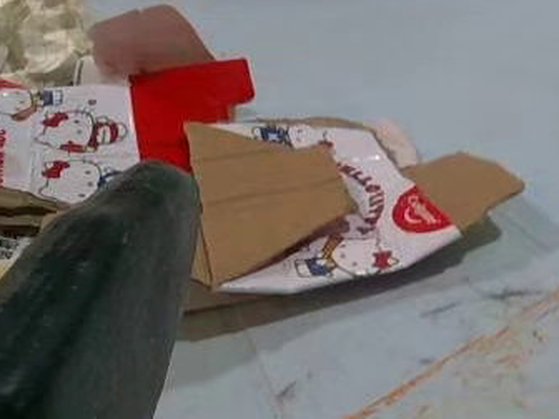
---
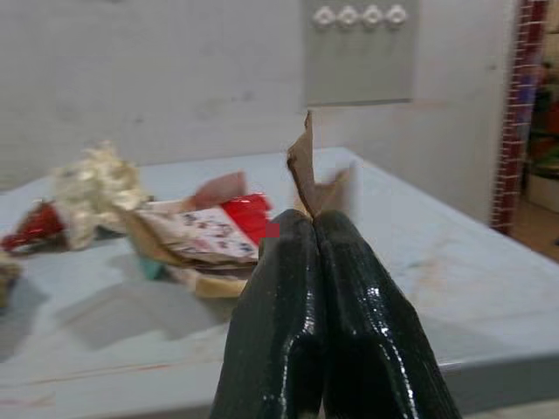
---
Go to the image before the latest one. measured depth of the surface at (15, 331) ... 0.07 meters.
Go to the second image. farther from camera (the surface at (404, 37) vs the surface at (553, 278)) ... The surface at (404, 37).
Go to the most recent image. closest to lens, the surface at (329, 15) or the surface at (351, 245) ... The surface at (351, 245).
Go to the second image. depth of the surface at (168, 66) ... 0.87 meters.
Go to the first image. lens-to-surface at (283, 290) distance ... 0.23 meters.
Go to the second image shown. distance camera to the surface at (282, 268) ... 0.07 meters.
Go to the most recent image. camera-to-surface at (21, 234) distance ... 0.39 meters.
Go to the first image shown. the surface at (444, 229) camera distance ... 0.24 meters.
